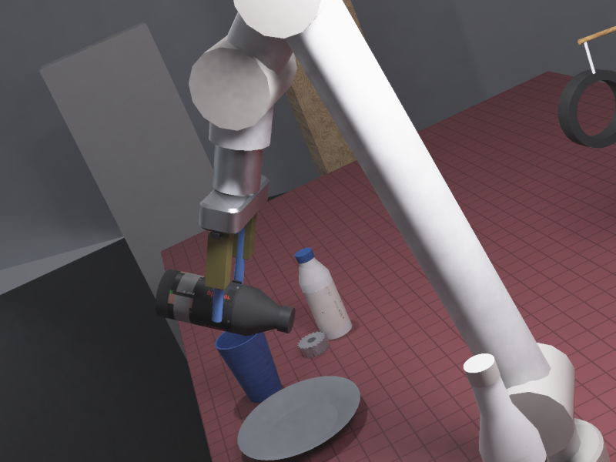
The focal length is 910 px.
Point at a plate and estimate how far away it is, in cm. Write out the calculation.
Location: (299, 418)
Edge pixels: (239, 447), (357, 388)
Size in pixels = √((357 - 239)² + (447 - 388)²) = 132 px
Real size ≈ 18.8 cm
Depth = focal length · real size / size in pixels = 910 · 18.8 / 132 = 129.6 cm
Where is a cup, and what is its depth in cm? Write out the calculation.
Location: (250, 363)
Edge pixels: (233, 373), (269, 349)
Size in pixels = √((269 - 233)² + (373 - 349)²) = 43 px
Real size ≈ 6.6 cm
Depth = focal length · real size / size in pixels = 910 · 6.6 / 43 = 139.7 cm
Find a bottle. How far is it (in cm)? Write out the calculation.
Location: (322, 296)
Edge pixels: (301, 250), (340, 335)
Size in pixels = √((340 - 301)² + (335 - 250)²) = 94 px
Real size ≈ 16.0 cm
Depth = focal length · real size / size in pixels = 910 · 16.0 / 94 = 154.9 cm
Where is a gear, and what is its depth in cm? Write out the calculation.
Location: (313, 344)
Edge pixels: (300, 350), (326, 339)
Size in pixels = √((326 - 300)² + (350 - 339)²) = 28 px
Real size ≈ 4.7 cm
Depth = focal length · real size / size in pixels = 910 · 4.7 / 28 = 152.8 cm
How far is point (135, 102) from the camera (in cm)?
317.3
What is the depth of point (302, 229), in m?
2.066
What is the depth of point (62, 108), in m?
3.123
